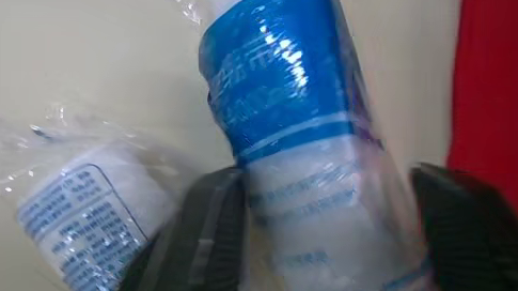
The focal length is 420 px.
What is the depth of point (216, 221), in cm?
8.1
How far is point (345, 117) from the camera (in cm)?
9.2
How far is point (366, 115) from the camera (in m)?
0.10
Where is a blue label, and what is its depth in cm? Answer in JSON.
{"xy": [278, 59], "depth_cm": 9.3}
